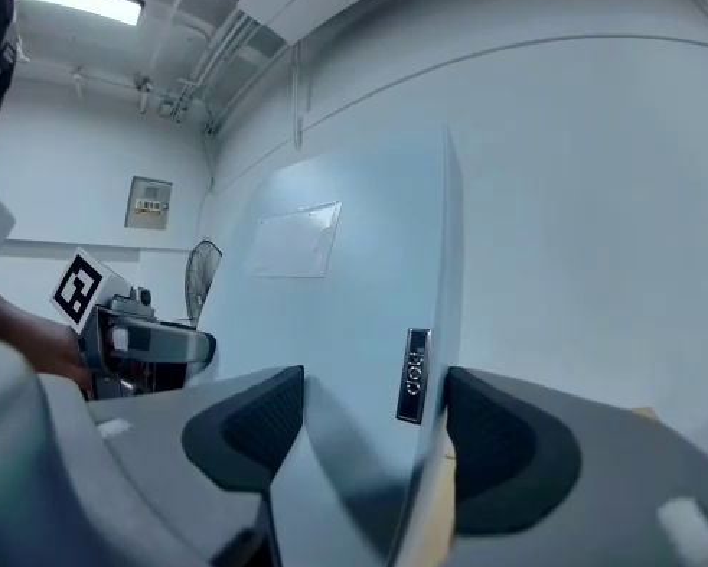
<question>How much distance separates the camera from the surface at 493,198?</question>
<answer>58.8 centimetres</answer>
<question>How much distance separates the camera from the surface at 457,143?</question>
<answer>64.1 centimetres</answer>
<question>The surface at 508,98 is how far from the camera?</question>
<answer>50.1 centimetres</answer>
<question>How far is the surface at 205,280 from where the picture was taken?</question>
<answer>135.4 centimetres</answer>
